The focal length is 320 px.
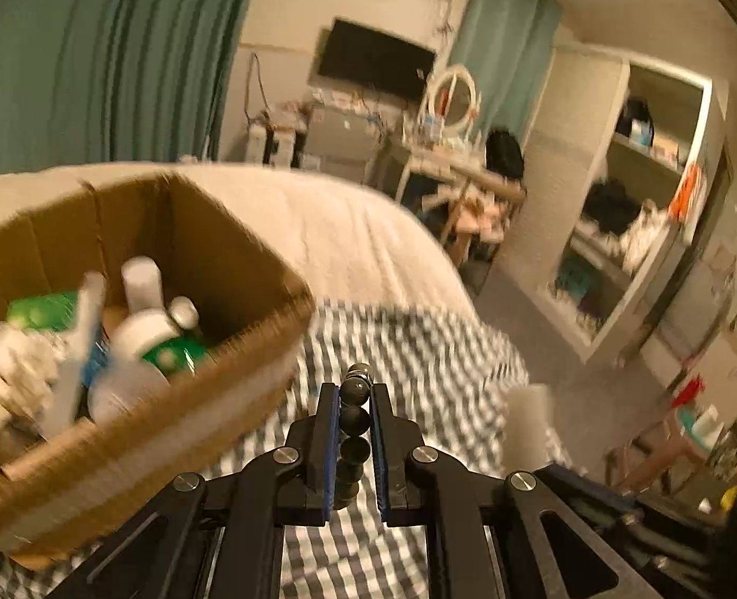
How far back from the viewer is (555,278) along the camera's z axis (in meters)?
2.195

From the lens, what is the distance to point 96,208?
21.1 cm

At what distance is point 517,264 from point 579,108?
1.384m

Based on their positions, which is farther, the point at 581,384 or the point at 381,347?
the point at 581,384

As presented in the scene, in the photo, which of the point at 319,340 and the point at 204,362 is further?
the point at 319,340

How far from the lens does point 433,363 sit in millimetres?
361

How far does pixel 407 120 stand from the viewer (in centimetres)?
200.2

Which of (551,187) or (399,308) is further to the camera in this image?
(551,187)

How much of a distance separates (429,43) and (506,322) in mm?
1976

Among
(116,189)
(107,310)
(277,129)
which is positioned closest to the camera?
(116,189)

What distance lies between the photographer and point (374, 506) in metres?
0.233

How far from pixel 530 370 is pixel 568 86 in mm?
2143

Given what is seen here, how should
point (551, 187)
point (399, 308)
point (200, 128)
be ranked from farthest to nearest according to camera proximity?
point (551, 187) > point (200, 128) > point (399, 308)

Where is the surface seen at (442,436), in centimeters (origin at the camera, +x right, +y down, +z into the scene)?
(7.7, 14.0, 30.4)

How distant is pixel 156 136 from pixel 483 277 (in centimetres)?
255.2

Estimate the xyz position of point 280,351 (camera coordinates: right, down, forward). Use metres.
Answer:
(-0.053, 0.031, 0.186)

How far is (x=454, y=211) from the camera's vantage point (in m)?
1.570

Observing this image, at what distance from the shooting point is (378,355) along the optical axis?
36.9 centimetres

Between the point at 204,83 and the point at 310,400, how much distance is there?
223.0cm

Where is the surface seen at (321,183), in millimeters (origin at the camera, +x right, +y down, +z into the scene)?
(-86, -219, 576)

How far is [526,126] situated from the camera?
2.165m

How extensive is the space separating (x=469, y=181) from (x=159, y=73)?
2.087 metres

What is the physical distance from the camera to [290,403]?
0.941ft
